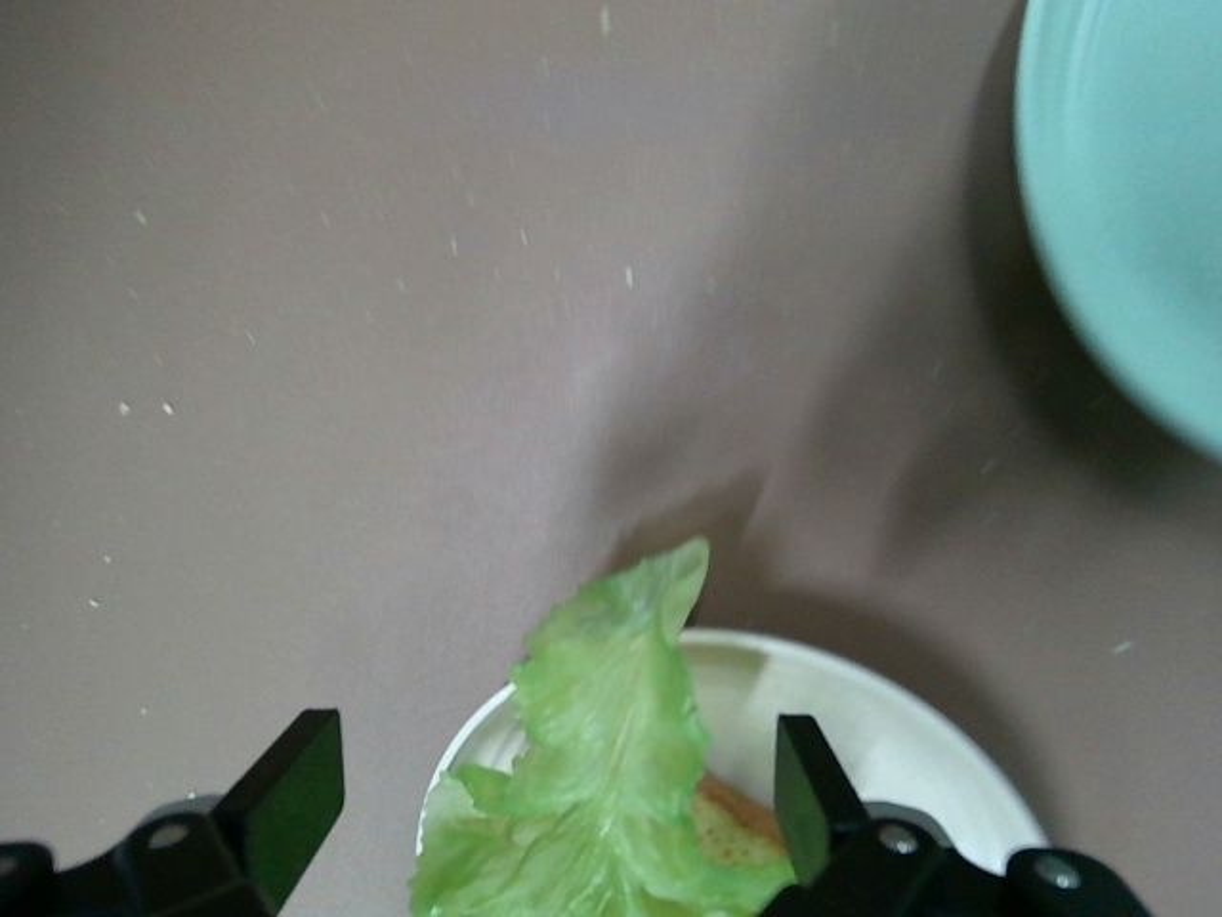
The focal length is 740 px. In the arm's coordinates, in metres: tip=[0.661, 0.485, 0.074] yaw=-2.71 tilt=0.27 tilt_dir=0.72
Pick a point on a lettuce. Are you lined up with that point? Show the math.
Lettuce: at (602, 784)
Spot straight below the gripper: (615, 648)
Offset right in the picture ≈ -0.003 m
Offset up in the picture ≈ -0.040 m
Picture right, in the arm's axes = (cos(yaw), sin(yaw)) = (cos(-2.71), sin(-2.71)) = (-0.908, -0.418)
Picture up, in the arm's axes = (-sin(yaw), cos(yaw)) = (0.418, -0.908)
Move = offset right * picture right + offset up * picture up = -0.003 * (-0.908, -0.418) + (-0.040) * (0.418, -0.908) = (-0.014, 0.038) m
Target = tip + move = (0.661, 0.485) + (-0.014, 0.038) = (0.647, 0.523) m
Distance to move = sqrt((-0.014)^2 + 0.038^2) = 0.040 m
Lined up (within 0.02 m)? 0.040 >= 0.02, so no
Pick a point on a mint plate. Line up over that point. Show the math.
Mint plate: at (1137, 193)
Spot straight below the gripper: (615, 648)
Offset right in the picture ≈ 0.123 m
Offset up in the picture ≈ 0.117 m
Picture right, in the arm's axes = (cos(yaw), sin(yaw)) = (cos(-2.71), sin(-2.71)) = (-0.908, -0.418)
Picture up, in the arm's axes = (-sin(yaw), cos(yaw)) = (0.418, -0.908)
Move = offset right * picture right + offset up * picture up = 0.123 * (-0.908, -0.418) + 0.117 * (0.418, -0.908) = (-0.063, -0.158) m
Target = tip + move = (0.661, 0.485) + (-0.063, -0.158) = (0.598, 0.327) m
Distance to move = sqrt((-0.063)^2 + (-0.158)^2) = 0.170 m
Lined up to begin with (within 0.02 m)? 0.170 >= 0.02, so no
